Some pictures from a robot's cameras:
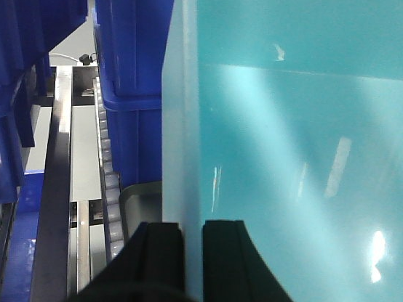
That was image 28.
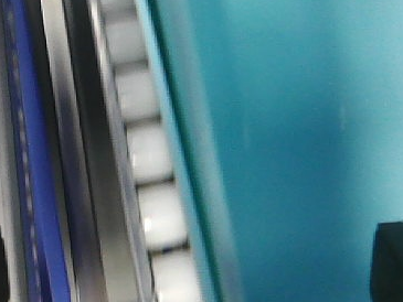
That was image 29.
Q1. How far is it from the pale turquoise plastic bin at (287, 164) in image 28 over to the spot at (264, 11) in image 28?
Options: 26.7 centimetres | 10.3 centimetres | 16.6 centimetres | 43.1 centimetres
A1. 10.3 centimetres

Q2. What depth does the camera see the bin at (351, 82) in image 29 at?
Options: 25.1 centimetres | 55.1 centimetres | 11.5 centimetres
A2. 25.1 centimetres

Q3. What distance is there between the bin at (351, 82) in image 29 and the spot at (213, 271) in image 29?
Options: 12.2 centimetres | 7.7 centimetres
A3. 12.2 centimetres

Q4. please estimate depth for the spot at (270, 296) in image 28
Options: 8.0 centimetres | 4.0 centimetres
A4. 8.0 centimetres

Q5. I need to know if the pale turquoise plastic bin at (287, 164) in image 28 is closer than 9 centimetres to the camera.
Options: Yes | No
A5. No

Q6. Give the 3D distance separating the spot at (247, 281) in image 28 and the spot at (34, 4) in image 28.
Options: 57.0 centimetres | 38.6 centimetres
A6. 57.0 centimetres

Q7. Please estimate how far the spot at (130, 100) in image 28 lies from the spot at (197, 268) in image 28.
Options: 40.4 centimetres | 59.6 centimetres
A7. 40.4 centimetres

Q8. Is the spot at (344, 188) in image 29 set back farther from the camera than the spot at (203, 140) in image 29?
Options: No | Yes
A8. Yes

